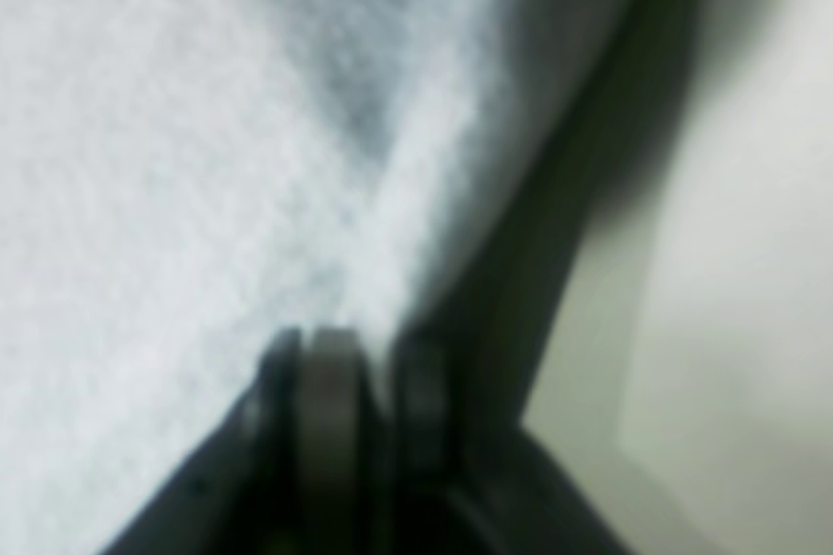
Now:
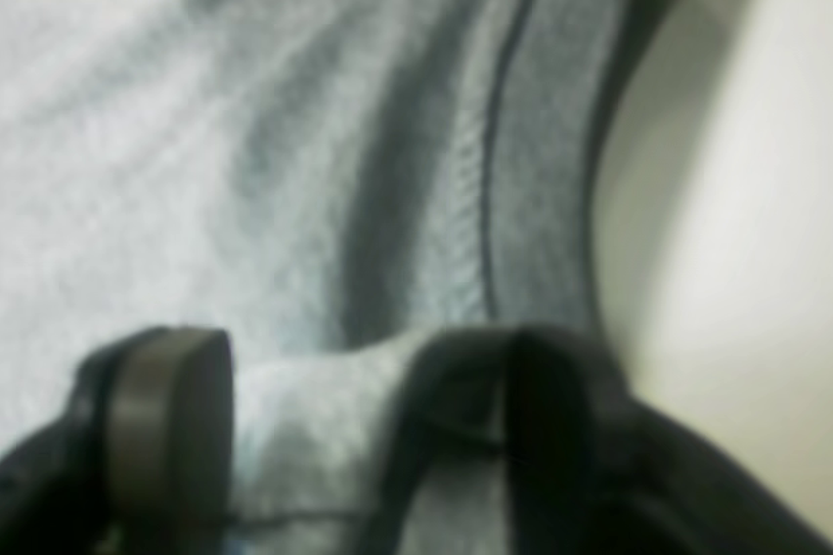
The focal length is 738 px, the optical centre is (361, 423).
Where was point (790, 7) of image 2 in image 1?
out of view
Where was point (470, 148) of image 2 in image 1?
out of view
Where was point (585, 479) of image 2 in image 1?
on the gripper
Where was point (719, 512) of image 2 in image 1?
on the gripper
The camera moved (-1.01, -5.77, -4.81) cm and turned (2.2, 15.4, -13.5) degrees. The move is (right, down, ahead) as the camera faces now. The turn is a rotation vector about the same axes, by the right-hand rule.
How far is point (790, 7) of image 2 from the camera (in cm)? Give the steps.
Match in image 1: out of view, so can't triangulate
Depth ≈ 13.9 cm
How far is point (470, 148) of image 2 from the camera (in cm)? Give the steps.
Match in image 1: out of view, so can't triangulate
Depth ≈ 14.2 cm
